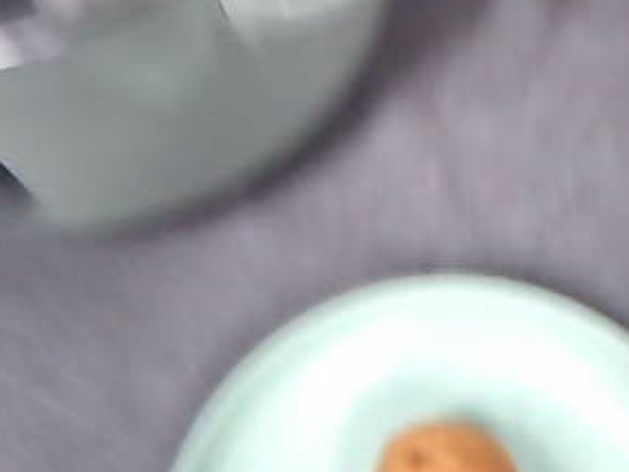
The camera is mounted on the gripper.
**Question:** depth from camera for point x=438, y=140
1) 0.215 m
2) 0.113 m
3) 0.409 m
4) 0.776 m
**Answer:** 3

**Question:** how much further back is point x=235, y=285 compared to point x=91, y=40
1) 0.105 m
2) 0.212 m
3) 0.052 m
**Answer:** 1

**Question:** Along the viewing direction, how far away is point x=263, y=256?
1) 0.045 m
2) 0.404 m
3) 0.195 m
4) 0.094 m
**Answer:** 2

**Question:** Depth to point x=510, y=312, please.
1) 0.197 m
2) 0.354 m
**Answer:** 2

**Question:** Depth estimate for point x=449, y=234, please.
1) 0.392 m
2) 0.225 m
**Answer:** 1

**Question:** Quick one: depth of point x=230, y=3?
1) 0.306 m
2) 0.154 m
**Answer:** 1

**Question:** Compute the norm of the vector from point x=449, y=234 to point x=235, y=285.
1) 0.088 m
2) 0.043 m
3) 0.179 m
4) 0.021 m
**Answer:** 1

